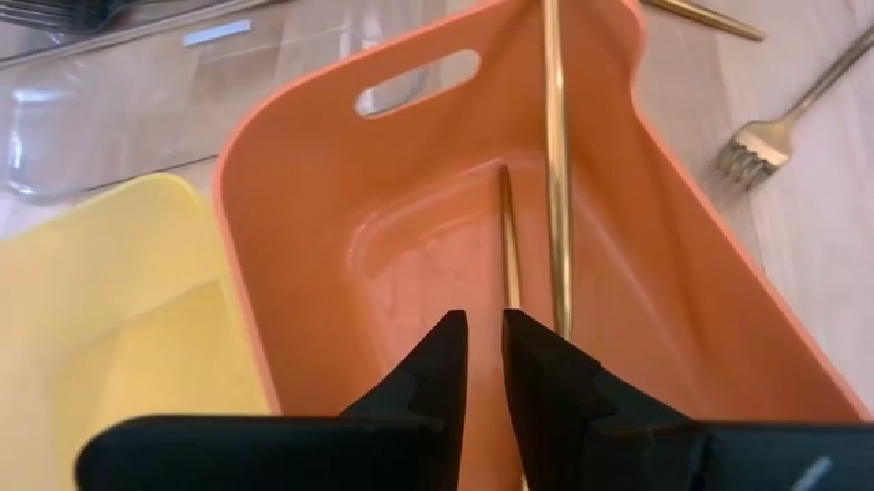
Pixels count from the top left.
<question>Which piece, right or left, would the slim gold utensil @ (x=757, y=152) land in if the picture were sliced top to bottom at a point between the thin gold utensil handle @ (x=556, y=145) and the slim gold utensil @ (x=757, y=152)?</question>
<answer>right</answer>
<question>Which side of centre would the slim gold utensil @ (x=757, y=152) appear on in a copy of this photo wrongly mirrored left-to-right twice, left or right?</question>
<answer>right</answer>
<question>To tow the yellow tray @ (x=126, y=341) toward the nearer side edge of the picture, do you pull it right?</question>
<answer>no</answer>
